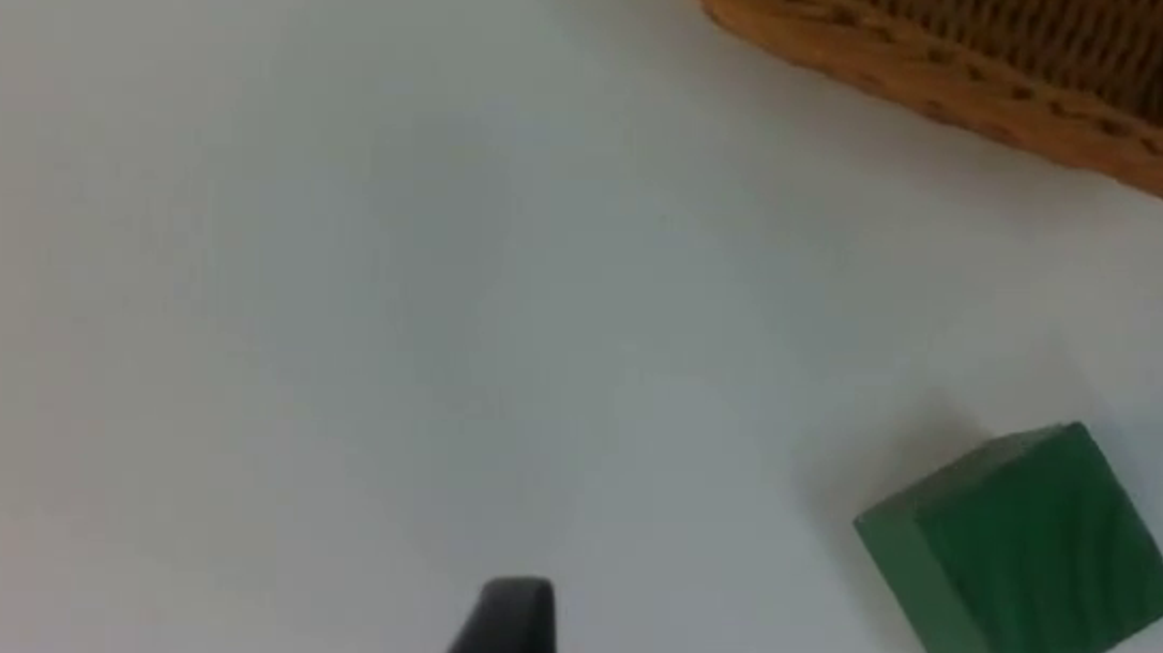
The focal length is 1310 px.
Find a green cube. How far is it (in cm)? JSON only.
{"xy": [1018, 564], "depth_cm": 30.3}
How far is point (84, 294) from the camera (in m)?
0.344
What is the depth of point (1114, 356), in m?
0.370
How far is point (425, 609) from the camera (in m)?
0.337
